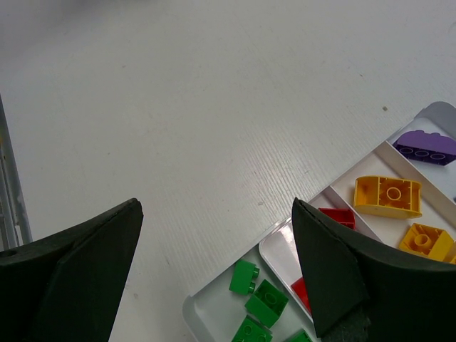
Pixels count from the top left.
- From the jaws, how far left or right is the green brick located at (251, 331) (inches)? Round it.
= right 1
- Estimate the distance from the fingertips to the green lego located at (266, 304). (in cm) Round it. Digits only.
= 17
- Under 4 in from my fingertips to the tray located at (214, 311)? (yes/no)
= No.
